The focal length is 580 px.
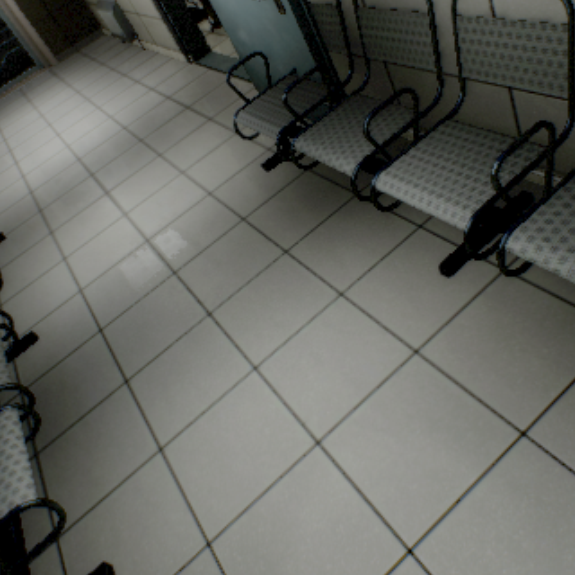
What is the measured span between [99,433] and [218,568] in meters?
0.94

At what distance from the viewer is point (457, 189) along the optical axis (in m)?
2.03

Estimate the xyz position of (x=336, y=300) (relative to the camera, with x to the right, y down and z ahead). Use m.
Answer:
(0.22, 0.05, 2.59)

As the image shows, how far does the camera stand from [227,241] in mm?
3277

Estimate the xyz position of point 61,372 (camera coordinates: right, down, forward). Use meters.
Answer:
(-1.18, 0.43, 3.11)

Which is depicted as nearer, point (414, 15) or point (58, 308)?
point (414, 15)

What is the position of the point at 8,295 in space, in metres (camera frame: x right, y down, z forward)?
(-1.88, 0.03, 3.95)

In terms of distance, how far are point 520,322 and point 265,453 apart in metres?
1.06

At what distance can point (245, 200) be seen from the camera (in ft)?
11.5

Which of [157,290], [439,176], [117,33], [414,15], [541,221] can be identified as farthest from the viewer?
[117,33]

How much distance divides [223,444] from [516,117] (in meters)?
1.81

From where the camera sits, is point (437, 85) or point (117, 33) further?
point (117, 33)

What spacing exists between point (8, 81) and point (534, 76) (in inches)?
325

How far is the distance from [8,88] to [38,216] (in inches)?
186

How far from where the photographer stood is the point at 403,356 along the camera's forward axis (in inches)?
88.4

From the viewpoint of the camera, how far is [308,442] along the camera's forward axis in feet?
7.16

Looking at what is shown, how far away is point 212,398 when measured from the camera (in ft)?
8.30

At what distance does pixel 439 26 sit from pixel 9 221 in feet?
12.8

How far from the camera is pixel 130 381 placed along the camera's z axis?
2829 mm

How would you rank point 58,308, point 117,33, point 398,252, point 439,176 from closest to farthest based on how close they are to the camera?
point 439,176 < point 398,252 < point 58,308 < point 117,33

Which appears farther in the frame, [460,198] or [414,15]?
[414,15]

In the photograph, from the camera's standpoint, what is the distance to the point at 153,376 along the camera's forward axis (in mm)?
2784

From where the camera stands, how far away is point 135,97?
571 centimetres
